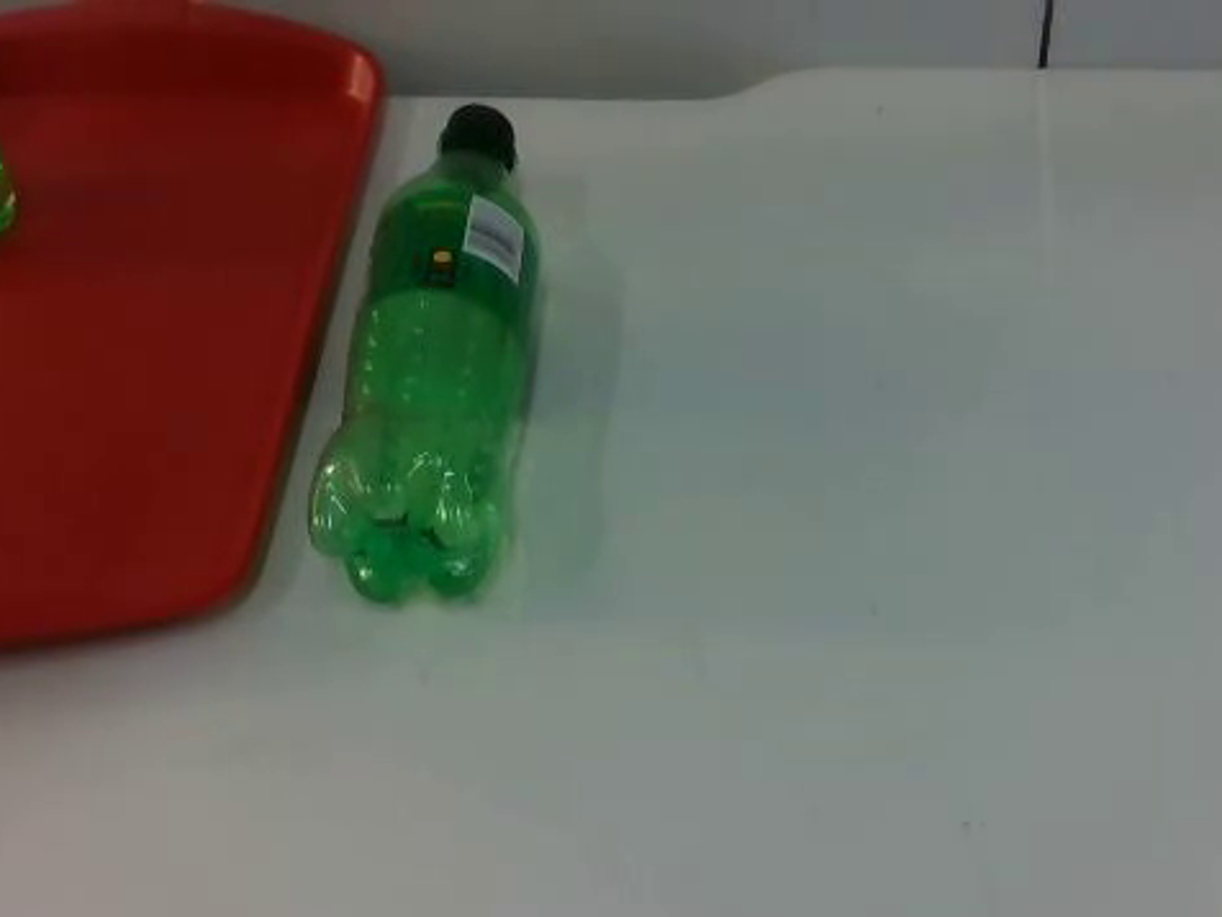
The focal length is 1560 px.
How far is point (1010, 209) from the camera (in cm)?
64.3
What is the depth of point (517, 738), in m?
0.48
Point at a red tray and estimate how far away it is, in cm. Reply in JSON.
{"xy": [116, 353], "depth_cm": 59.9}
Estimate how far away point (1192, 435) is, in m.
0.55
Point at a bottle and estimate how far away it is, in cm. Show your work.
Location: (409, 507)
Edges: (352, 342), (528, 366)
Apparent size = √((528 - 352)² + (366 - 342)²) = 178 px
True size ≈ 5.9 cm
Distance = focal length · true size / apparent size = 1560 · 5.9 / 178 = 51.7 cm
